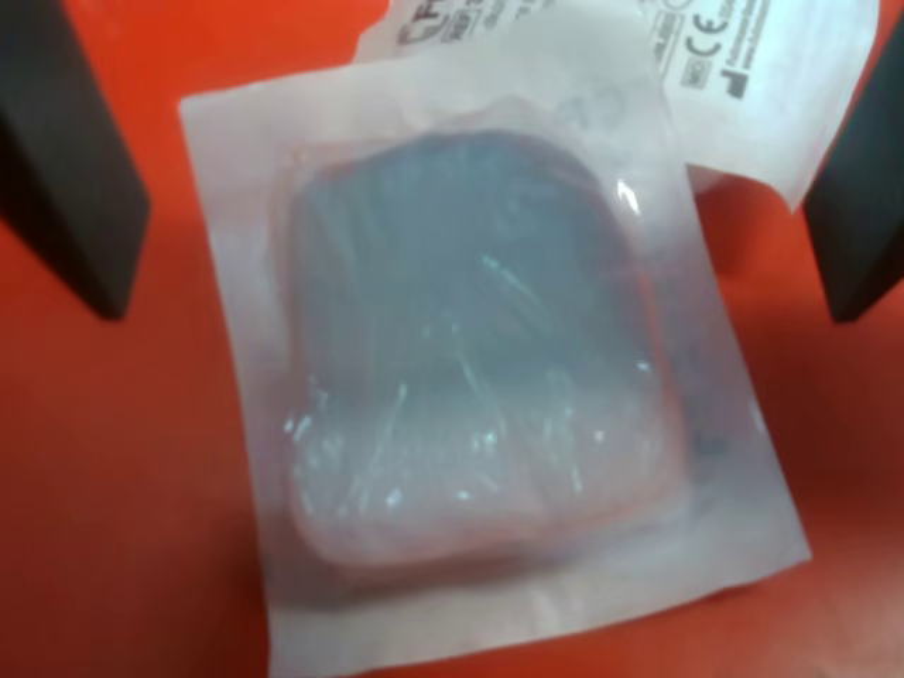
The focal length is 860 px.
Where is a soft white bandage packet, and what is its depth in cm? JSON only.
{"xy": [287, 149], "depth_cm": 13.0}
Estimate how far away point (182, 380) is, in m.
0.141
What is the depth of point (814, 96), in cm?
12.6
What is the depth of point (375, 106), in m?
0.132
